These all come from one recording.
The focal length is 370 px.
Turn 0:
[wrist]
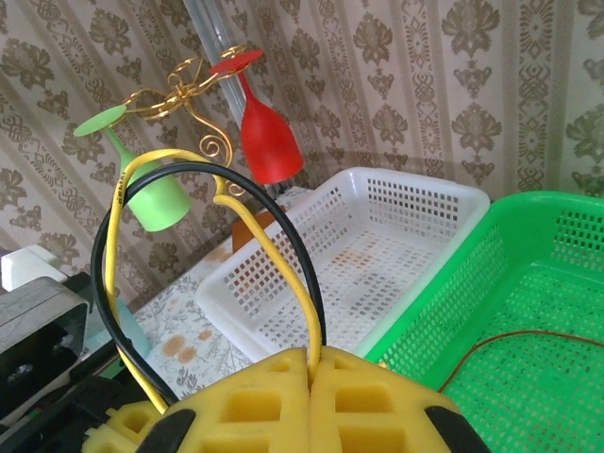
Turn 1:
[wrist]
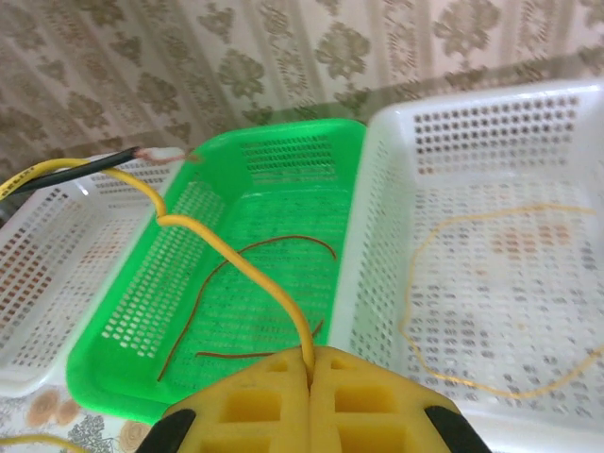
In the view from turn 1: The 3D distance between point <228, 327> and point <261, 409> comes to 37 centimetres.
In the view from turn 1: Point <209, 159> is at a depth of 53 centimetres.
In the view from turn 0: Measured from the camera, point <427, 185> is 53 centimetres away.
